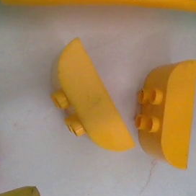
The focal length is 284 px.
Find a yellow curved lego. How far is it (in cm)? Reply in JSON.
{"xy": [89, 98], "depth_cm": 14.1}
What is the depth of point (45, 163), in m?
0.16
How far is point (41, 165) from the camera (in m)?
0.16
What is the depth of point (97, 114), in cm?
14.2
